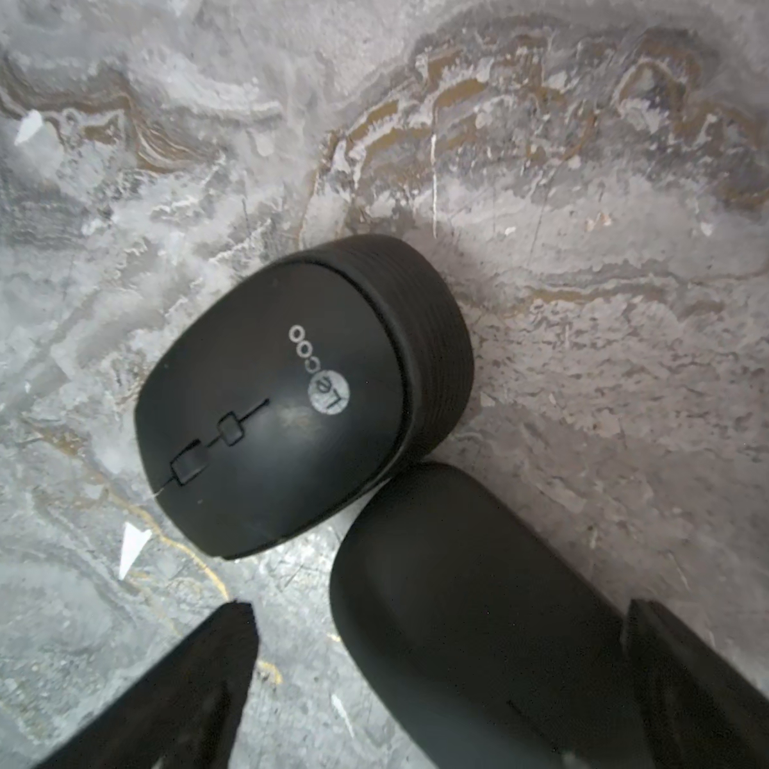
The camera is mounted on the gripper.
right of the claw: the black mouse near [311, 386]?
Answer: no
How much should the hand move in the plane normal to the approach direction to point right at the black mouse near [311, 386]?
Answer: 3.0 cm left, 4.4 cm up
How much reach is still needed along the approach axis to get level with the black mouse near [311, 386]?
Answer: 2.2 cm
